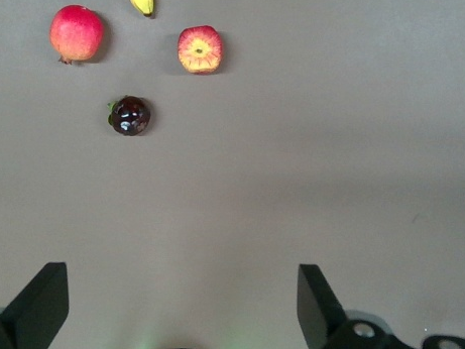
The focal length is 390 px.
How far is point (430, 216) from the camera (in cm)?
65.1
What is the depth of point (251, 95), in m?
0.621
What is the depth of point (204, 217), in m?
0.660
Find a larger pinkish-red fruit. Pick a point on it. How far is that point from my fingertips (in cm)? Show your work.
Where the fingertips would meet: at (182, 284), depth ~ 16.4 cm
Larger pinkish-red fruit: at (77, 26), depth ~ 54.5 cm
Forward = object depth - fingertip depth = 54.5 - 16.4 = 38.1 cm
Right of the fingertips ~ -17.1 cm
Down from the fingertips ~ -21.6 cm
Straight-line distance = sqrt(forward**2 + right**2 + down**2) = sqrt(38.1**2 + (-17.1)**2 + (-21.6)**2) = 47.0 cm
